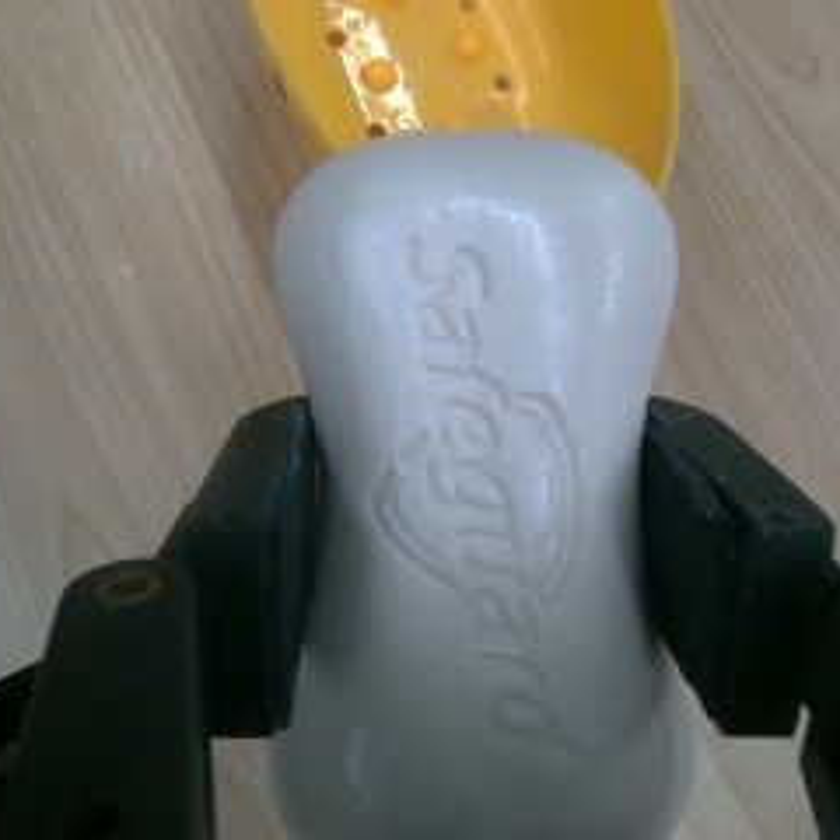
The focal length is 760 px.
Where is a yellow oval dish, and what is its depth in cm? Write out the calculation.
Position in the image: (390, 64)
Endpoints: (285, 92), (677, 92)
Span in the image = 677 − 285 = 392 px
True span ≈ 7.9 cm
Distance from the camera = focal length × true span / span in the image = 760 × 7.9 / 392 = 15.3 cm
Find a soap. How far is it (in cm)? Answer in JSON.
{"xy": [477, 246], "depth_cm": 8.2}
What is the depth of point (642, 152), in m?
0.153
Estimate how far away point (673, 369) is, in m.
0.191
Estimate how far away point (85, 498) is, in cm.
17.1
